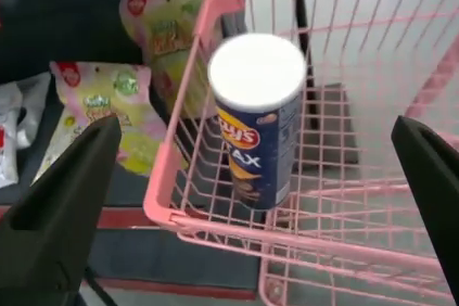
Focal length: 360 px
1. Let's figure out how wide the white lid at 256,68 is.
About 6.7 centimeters across.
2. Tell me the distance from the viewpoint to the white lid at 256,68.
24.9 centimeters or so.
